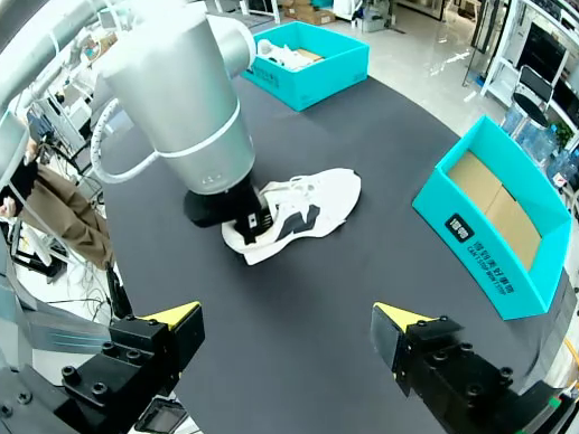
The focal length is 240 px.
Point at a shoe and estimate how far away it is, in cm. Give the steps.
Pixel: (309, 206)
Endpoints: (281, 182), (303, 236)
Size in the image = sqrt((303 - 281)^2 + (236 - 182)^2) = 58 px
Real size ≈ 10.9 cm
Depth = focal length * real size / size in the image = 240 * 10.9 / 58 = 45.1 cm
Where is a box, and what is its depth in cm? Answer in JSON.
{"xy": [342, 68], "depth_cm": 57.1}
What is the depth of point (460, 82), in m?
1.759
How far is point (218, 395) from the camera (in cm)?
35.7
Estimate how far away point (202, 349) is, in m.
0.400
